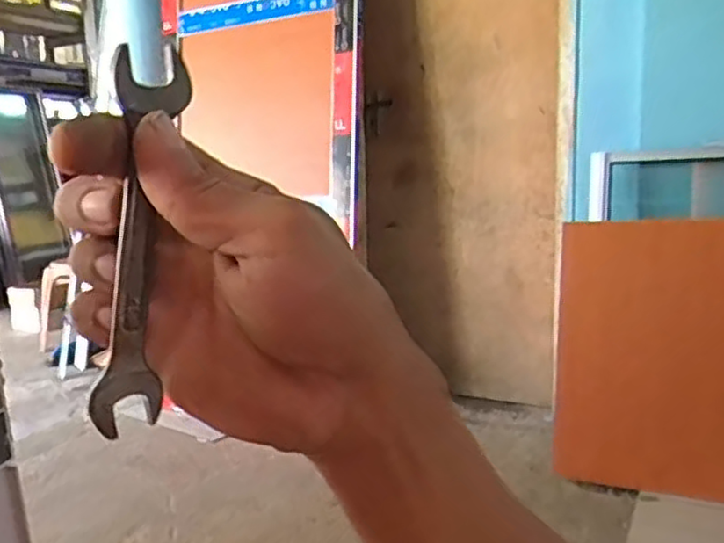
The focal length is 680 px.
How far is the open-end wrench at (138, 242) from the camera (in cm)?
23.4
